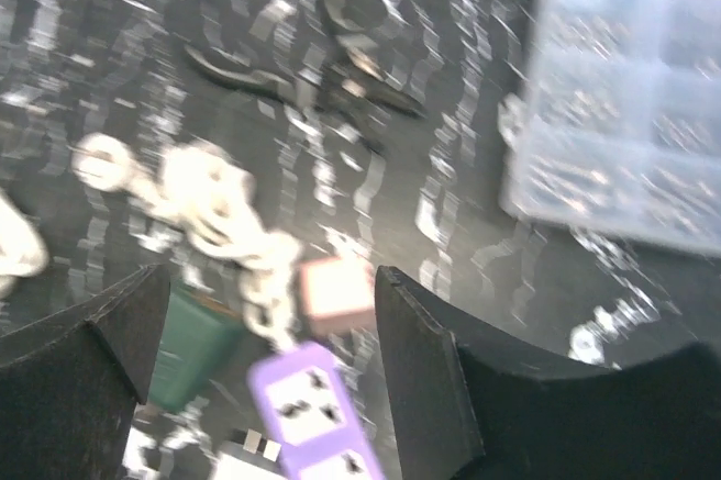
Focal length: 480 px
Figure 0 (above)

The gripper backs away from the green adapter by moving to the right.
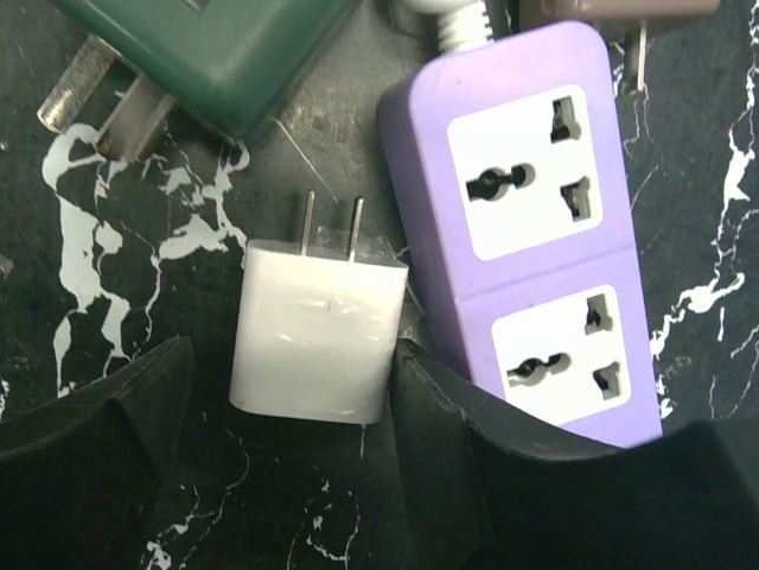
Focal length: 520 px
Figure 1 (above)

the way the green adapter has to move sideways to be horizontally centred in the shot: right.
